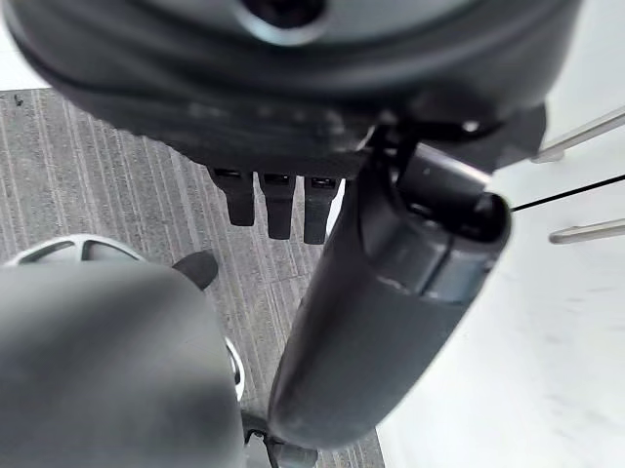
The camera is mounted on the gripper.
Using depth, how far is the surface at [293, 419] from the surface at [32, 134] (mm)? 731 millimeters
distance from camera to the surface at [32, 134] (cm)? 53.1 centimeters
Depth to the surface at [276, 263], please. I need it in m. 0.624 meters
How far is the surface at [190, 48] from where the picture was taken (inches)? 1.6 inches
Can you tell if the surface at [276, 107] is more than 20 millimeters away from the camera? yes
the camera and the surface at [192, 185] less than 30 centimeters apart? no
